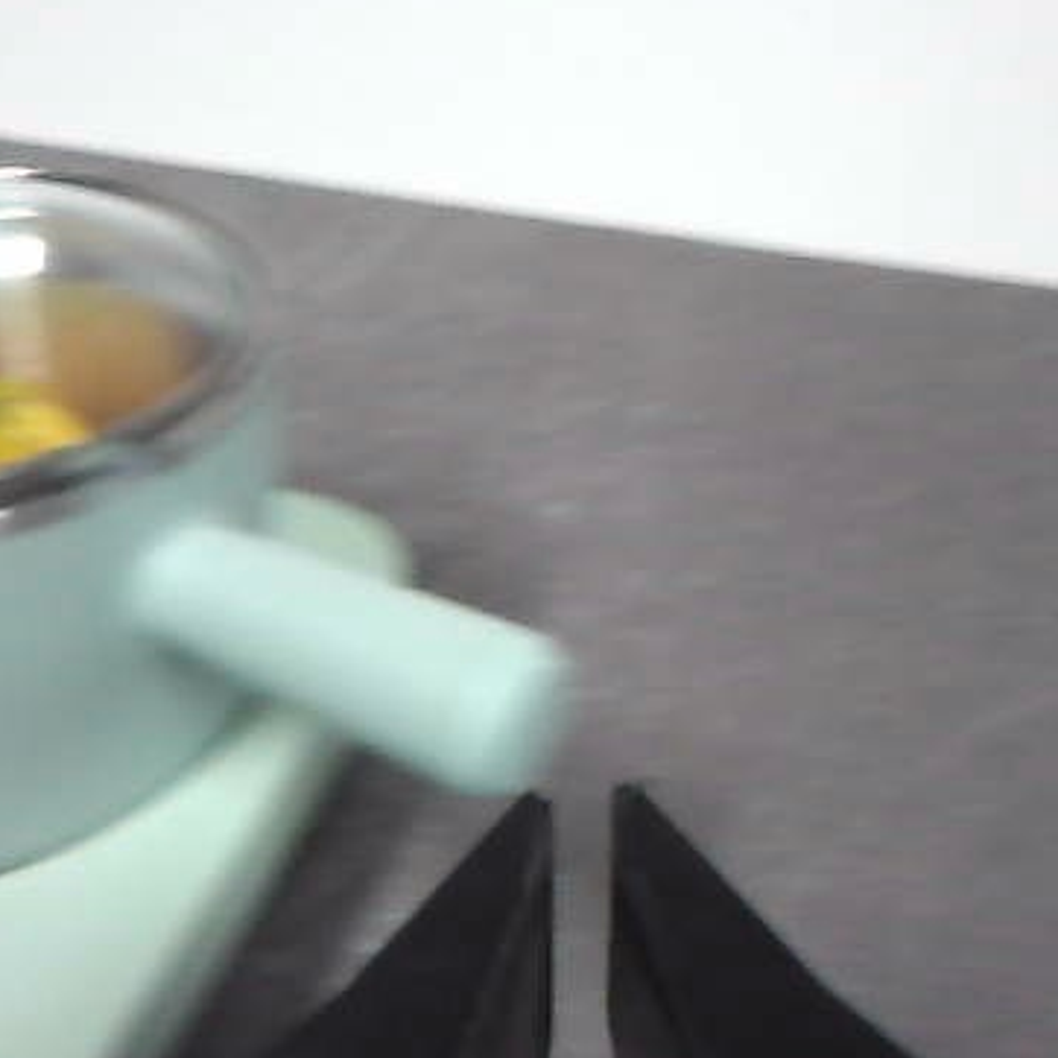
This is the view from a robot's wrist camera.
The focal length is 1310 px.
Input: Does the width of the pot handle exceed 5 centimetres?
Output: nope
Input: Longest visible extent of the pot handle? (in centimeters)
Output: approximately 8.7 centimetres
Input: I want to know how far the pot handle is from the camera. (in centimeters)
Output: approximately 23.2 centimetres
